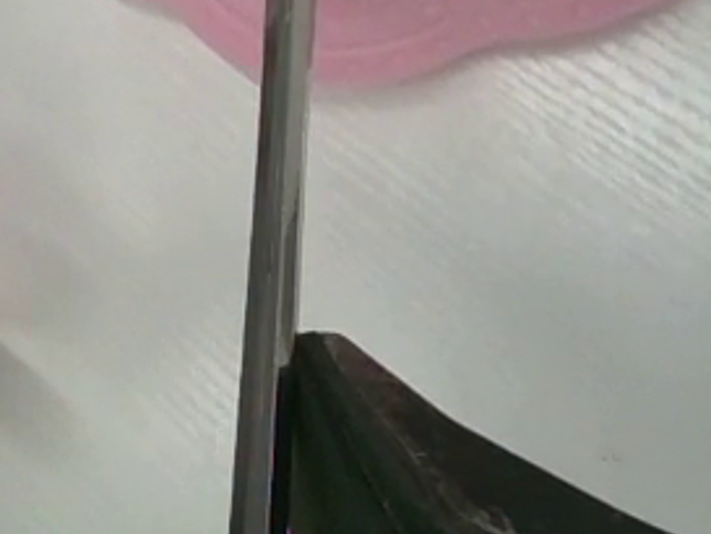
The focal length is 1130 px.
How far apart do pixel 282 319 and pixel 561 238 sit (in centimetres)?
8.3

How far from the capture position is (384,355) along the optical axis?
0.342 meters

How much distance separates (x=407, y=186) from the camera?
0.339 m

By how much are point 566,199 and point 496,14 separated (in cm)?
5.6

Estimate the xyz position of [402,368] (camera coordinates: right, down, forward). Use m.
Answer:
(0.012, 0.029, 0.342)

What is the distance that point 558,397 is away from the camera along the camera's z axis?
0.335m

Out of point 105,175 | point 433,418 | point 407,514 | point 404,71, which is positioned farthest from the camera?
point 105,175

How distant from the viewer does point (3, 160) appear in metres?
0.361

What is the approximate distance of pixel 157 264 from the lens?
0.353 m

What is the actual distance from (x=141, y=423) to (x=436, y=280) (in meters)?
0.103

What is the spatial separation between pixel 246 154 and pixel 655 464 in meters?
0.144

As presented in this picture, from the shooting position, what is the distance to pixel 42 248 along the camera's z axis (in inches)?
14.14

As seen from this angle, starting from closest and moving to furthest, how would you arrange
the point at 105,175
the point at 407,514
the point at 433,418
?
the point at 407,514 → the point at 433,418 → the point at 105,175

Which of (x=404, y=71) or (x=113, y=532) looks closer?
(x=404, y=71)

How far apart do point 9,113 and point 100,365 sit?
0.089 meters

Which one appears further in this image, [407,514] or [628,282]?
[628,282]

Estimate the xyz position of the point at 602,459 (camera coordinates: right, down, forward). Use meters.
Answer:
(0.066, 0.053, 0.334)

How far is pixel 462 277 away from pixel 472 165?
32mm

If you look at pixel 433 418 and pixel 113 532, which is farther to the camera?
pixel 113 532

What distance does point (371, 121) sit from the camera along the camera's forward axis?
0.340 metres

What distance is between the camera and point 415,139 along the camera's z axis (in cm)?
33.9

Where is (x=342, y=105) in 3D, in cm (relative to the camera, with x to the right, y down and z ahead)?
(-0.5, -4.9, 34.1)

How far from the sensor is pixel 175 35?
1.144 feet
